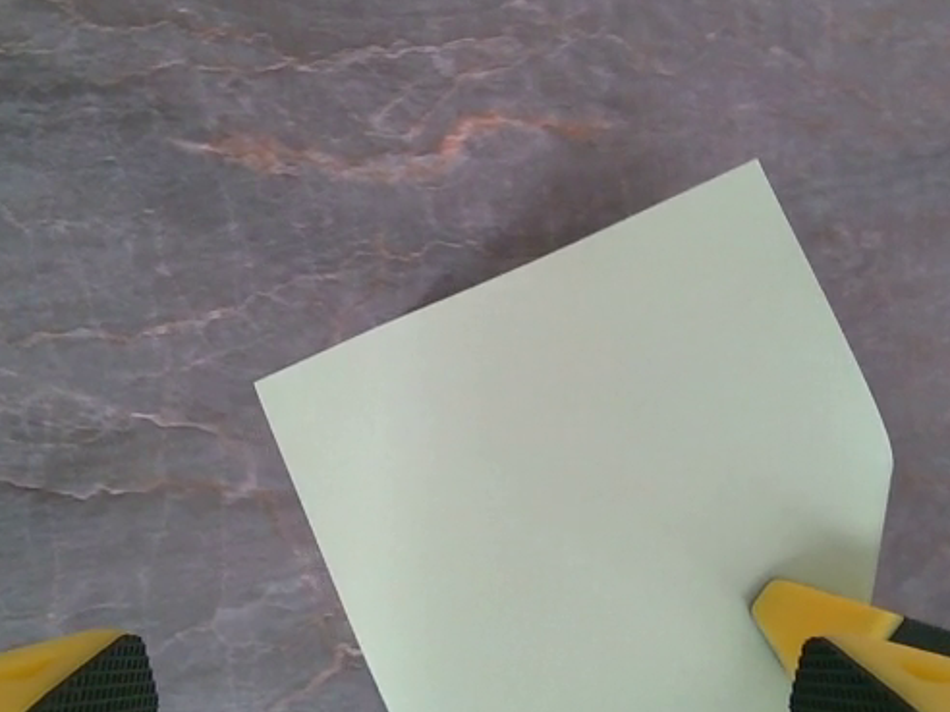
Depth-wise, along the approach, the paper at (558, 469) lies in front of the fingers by 5.6 in.
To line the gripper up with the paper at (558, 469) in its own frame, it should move 1.1 in to the right and 2.4 in down.
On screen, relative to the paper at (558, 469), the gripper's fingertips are lower.
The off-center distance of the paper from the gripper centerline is 1.1 in to the right.
